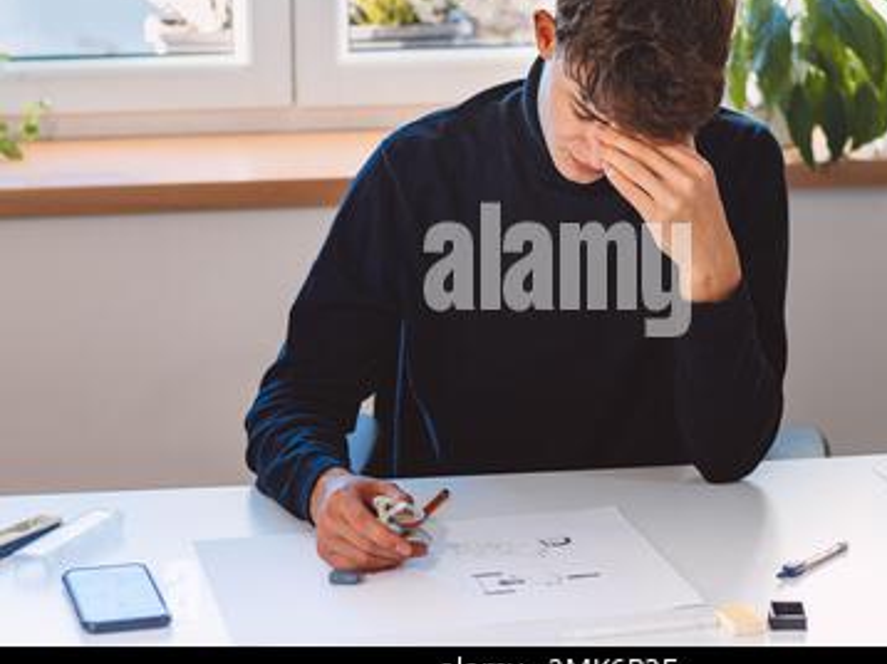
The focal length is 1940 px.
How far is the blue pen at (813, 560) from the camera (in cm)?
160.0
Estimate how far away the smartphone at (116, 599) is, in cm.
149.3
